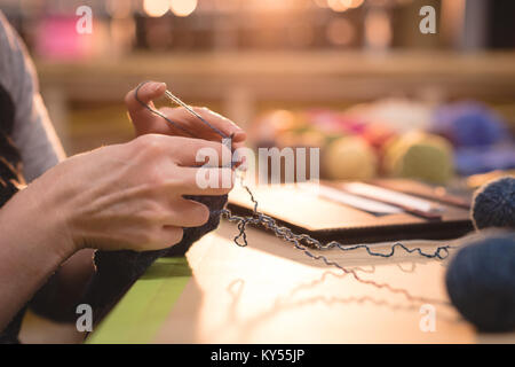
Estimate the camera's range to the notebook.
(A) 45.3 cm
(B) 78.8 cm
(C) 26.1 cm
(B)
